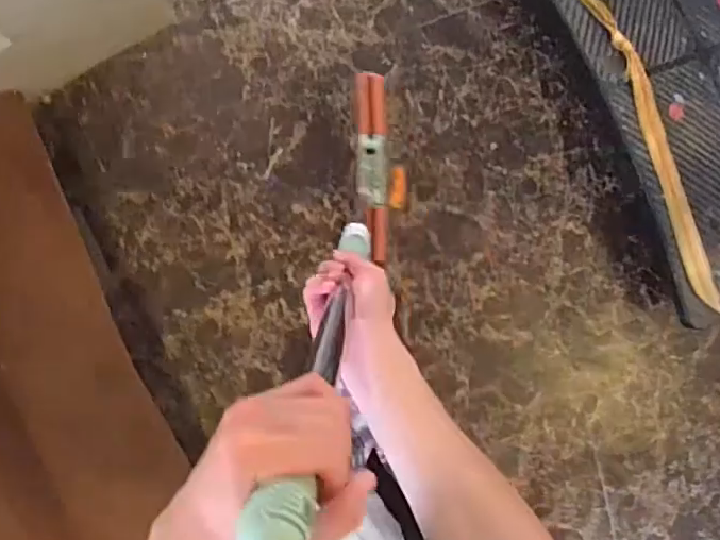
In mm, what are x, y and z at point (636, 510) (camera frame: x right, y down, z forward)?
(705, 516, 1412)

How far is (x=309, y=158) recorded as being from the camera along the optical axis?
4.552 ft

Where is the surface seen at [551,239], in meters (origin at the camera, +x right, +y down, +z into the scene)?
(0.427, -0.081, 1.404)

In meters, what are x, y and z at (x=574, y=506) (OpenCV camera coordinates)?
(0.528, 0.506, 1.404)

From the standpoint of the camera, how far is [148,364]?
1394mm

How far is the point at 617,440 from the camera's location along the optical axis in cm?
141.8

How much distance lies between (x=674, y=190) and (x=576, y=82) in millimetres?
335

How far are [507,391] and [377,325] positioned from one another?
37.41 inches

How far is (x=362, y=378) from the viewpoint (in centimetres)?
53.2

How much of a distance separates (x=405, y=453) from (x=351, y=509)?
0.568 feet

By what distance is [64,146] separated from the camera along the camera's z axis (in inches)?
52.18

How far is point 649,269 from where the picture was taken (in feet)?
4.65

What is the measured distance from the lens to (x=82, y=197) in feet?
4.34

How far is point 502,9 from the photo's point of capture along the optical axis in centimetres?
137.9

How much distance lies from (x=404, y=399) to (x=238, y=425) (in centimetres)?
21.2

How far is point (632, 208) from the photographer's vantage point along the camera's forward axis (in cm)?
141.5

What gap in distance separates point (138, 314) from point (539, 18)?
114.2cm

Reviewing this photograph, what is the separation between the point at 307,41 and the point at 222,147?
0.994ft
